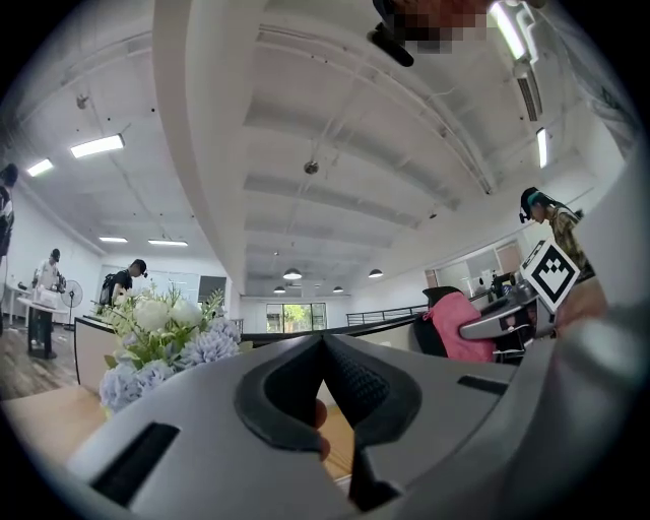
Input: How far away from the viewer does the spot at pixel column 330, row 233 sit? Answer in metres. A rough figure will do. Return JSON.
Output: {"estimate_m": 4.6}
Input: Is the spot at pixel column 457, row 194 in excess of 2 m from the lens? Return JSON.
Output: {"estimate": true}
Input: What depth does the camera see the spot at pixel column 409, row 157 at? Answer in metres. A rough figure will do. Return JSON.
Output: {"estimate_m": 2.3}
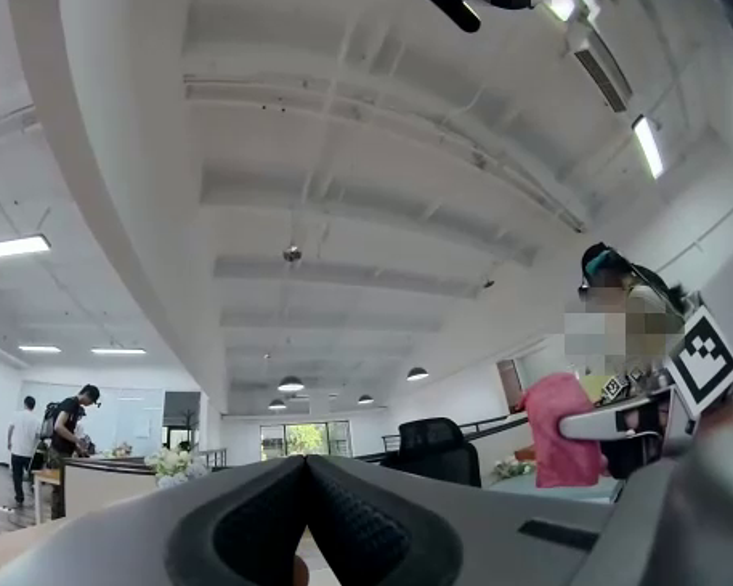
Input: How far away from the viewer does the spot at pixel column 517, row 386 sit? Answer in metres. A rough figure will do. Return JSON.
Output: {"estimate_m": 5.4}
Input: Is the spot at pixel column 130, row 472 in excess of 0.3 m from the lens? Return JSON.
Output: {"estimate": true}
Input: What depth does the camera see the spot at pixel column 103, row 440 at? Answer in metres. A rough figure will do. Return JSON.
Output: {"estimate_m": 2.3}
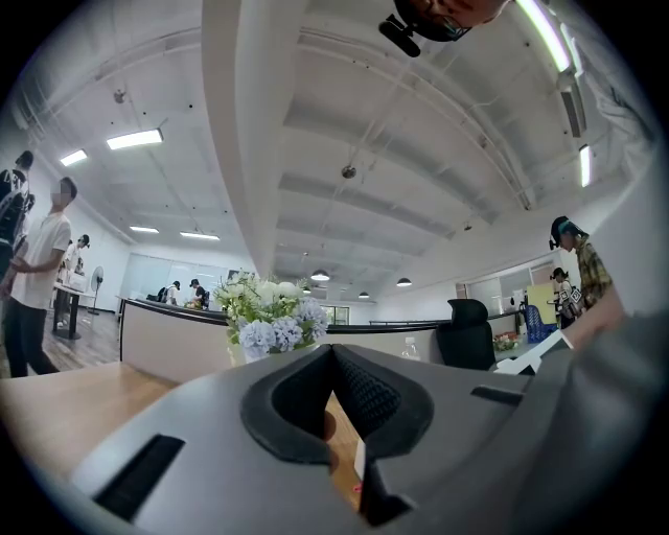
Input: How far away from the viewer does the spot at pixel column 283, row 152 sit? Answer in metres. A rough figure will do. Return JSON.
Output: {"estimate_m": 2.3}
Input: Is the spot at pixel column 464, row 296 in excess of 2.4 m from the lens? Return JSON.
Output: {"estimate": true}
Input: What depth does the camera see the spot at pixel column 234, row 179 at? Answer in metres. A rough figure will do. Return JSON.
Output: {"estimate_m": 1.2}
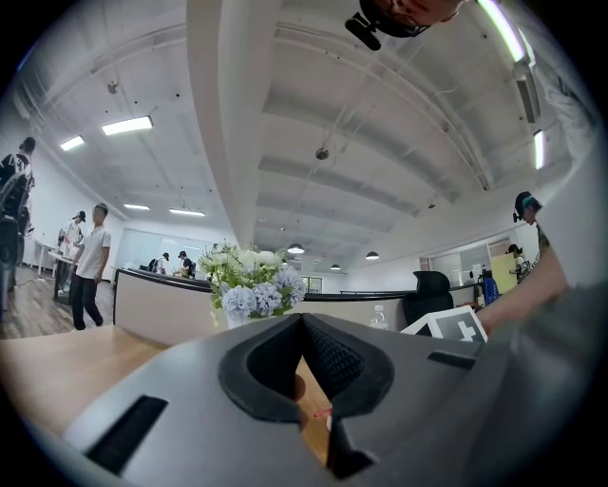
Input: How far away from the viewer does the spot at pixel column 276, row 172 sit? Answer in metres. A rough figure will do. Return JSON.
Output: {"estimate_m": 3.0}
Input: Is the spot at pixel column 320, row 241 in excess of 10 m from the lens? Return JSON.
Output: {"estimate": false}
Input: What depth does the camera see the spot at pixel column 413, row 194 at? Answer in metres. A rough figure will do. Return JSON.
Output: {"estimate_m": 3.3}
